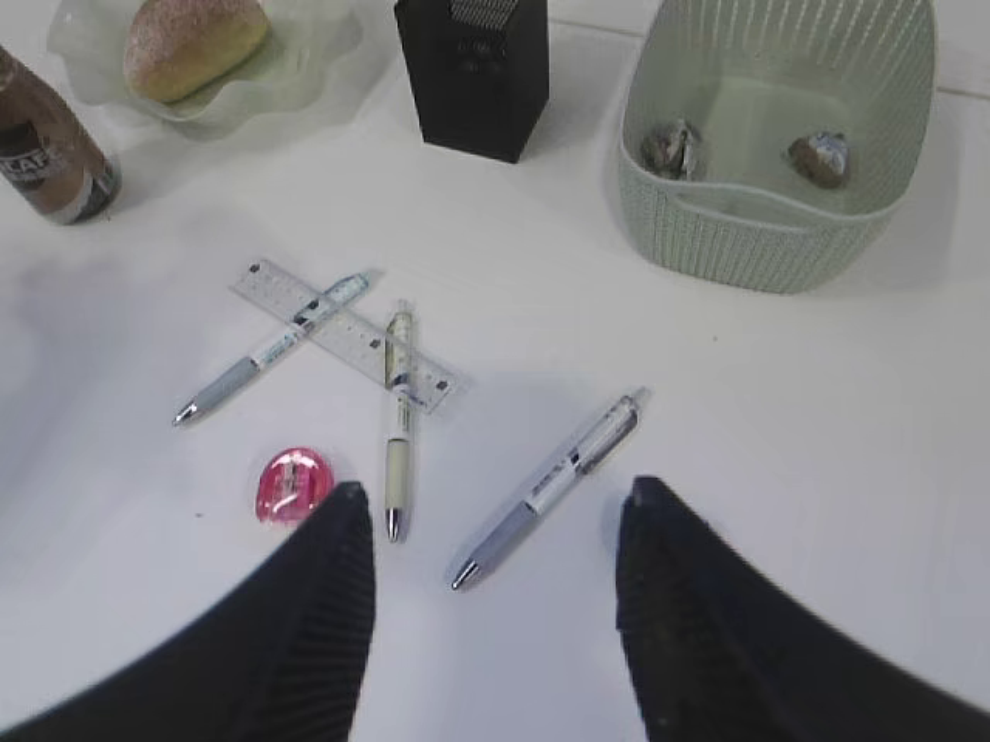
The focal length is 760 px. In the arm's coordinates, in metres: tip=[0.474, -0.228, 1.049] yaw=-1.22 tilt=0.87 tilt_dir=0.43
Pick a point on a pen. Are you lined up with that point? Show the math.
Pen: at (565, 470)
Where the gripper would land, going straight down: (531, 631)
Offset right in the picture ≈ 0.020 m
Offset up in the picture ≈ 0.079 m
Picture right, in the arm's axes = (cos(yaw), sin(yaw)) = (cos(-1.22), sin(-1.22)) = (0.344, -0.939)
Picture up, in the arm's axes = (-sin(yaw), cos(yaw)) = (0.939, 0.344)
Move = offset right × picture right + offset up × picture up = 0.020 × (0.344, -0.939) + 0.079 × (0.939, 0.344) = (0.081, 0.008) m
New position = tip + move = (0.474, -0.228) + (0.081, 0.008) = (0.555, -0.220) m
Distance to move = √(0.081² + 0.008²) = 0.081 m
Lined up (within 0.02 m)? 0.081 ≥ 0.02, so no
